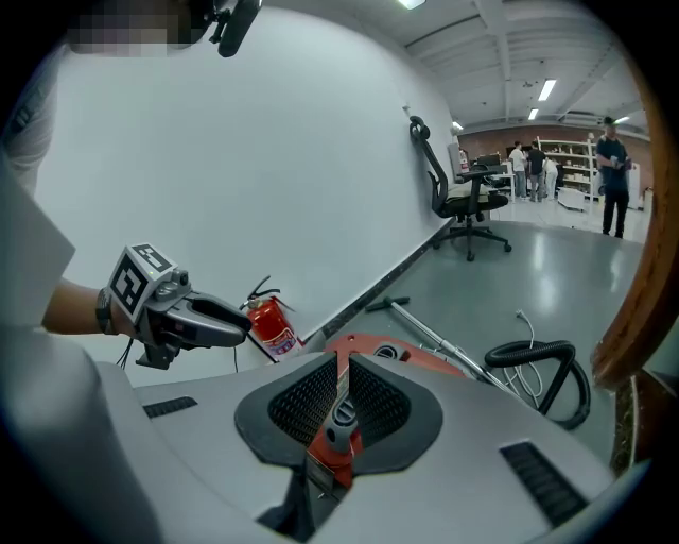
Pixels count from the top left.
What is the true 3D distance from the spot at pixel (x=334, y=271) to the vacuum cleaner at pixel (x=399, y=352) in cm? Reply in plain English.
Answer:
Around 64.2 centimetres.
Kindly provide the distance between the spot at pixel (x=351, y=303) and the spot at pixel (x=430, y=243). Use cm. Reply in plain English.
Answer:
Just about 102.6 centimetres.
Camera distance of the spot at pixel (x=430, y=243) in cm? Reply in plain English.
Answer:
Close to 138.7 centimetres.
